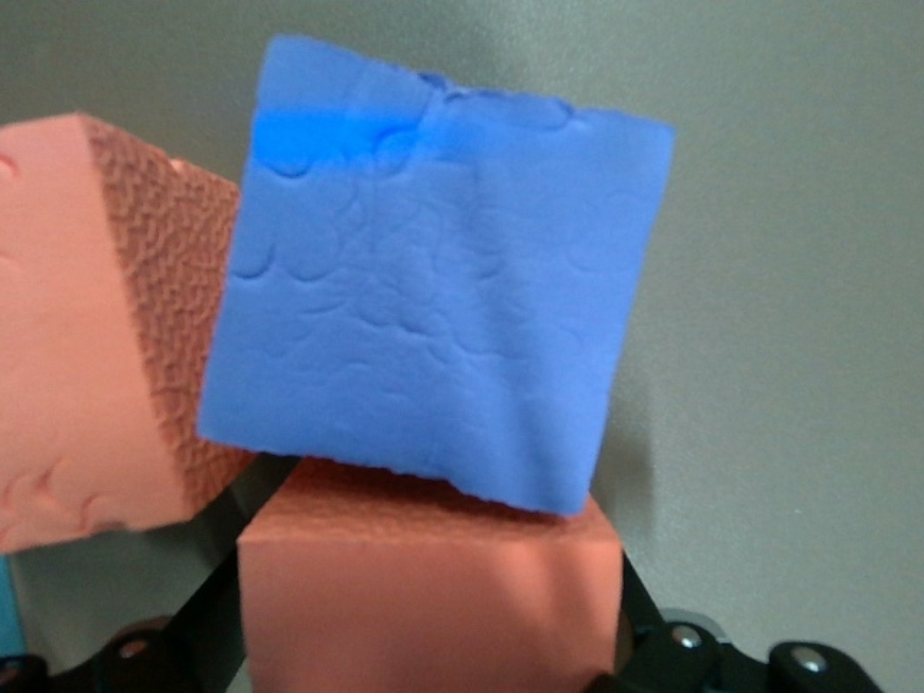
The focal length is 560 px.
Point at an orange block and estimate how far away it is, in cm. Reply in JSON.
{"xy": [426, 592], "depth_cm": 8.9}
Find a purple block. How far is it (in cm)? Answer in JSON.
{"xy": [433, 289], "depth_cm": 8.3}
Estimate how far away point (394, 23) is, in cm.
12.8
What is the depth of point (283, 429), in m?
0.085
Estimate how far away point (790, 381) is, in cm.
14.2
